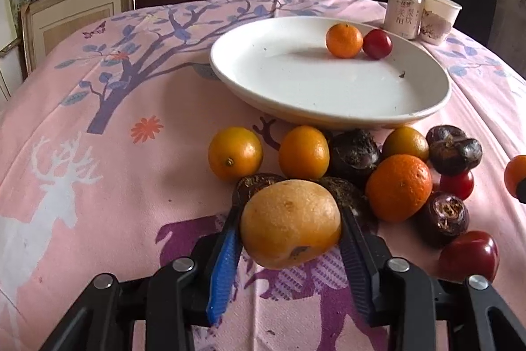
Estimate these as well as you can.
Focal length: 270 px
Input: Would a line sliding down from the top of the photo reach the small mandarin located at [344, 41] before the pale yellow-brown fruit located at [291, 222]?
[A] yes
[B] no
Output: A
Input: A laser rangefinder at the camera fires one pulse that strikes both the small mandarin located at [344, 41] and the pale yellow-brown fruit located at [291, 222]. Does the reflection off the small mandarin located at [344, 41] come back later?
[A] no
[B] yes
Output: B
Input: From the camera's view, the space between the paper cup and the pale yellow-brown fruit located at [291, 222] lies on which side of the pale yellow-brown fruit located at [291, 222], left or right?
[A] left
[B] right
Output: B
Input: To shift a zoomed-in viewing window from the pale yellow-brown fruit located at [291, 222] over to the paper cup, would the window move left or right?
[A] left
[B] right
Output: B
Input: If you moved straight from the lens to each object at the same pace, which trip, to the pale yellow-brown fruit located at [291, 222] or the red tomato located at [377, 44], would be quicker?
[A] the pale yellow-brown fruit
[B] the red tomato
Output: A
